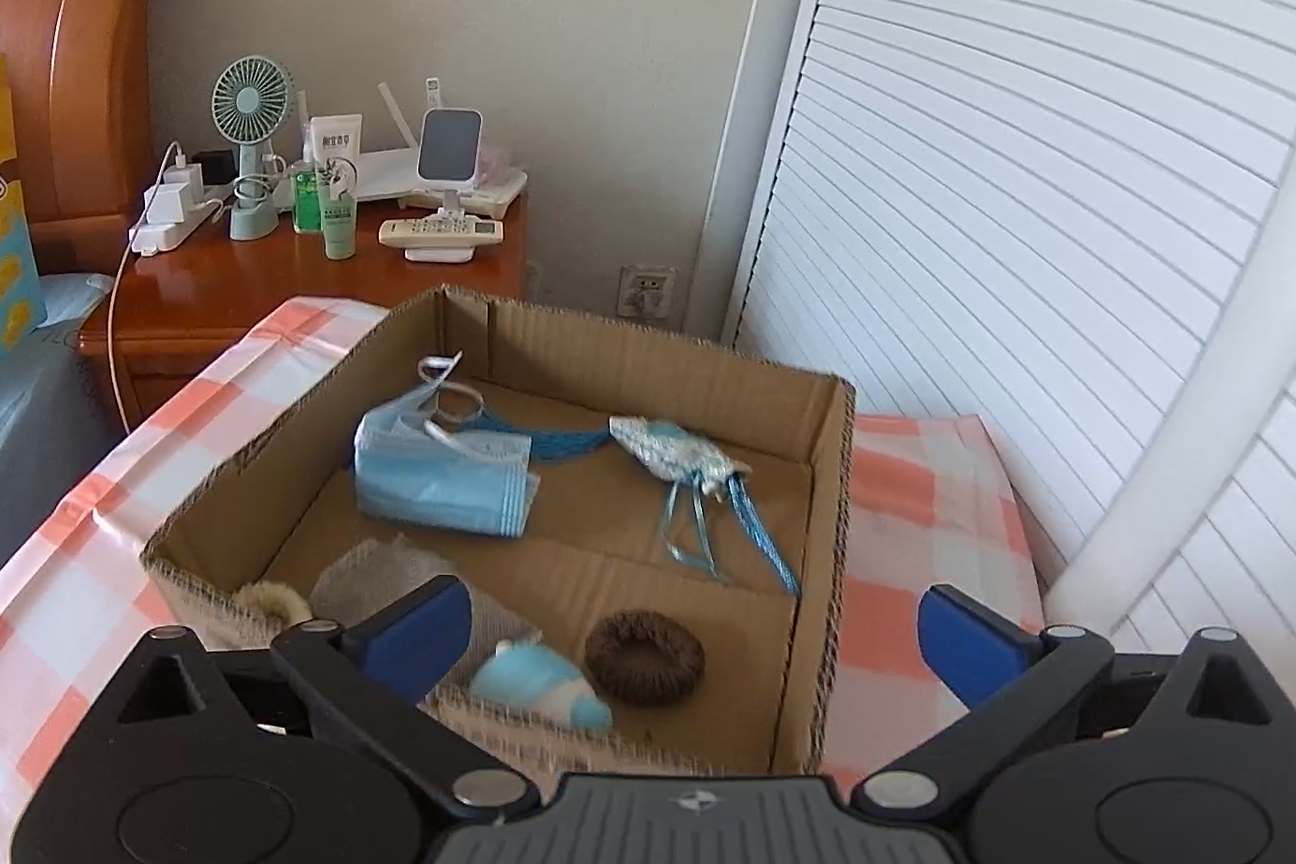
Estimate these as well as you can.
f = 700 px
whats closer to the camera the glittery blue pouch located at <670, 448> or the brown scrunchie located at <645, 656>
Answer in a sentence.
Of the glittery blue pouch located at <670, 448> and the brown scrunchie located at <645, 656>, the lower depth value goes to the brown scrunchie.

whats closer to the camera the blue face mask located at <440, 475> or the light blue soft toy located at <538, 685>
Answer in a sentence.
Of the blue face mask located at <440, 475> and the light blue soft toy located at <538, 685>, the lower depth value goes to the light blue soft toy.

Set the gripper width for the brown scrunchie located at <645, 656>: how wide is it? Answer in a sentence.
The true width of the brown scrunchie located at <645, 656> is 5.0 cm.

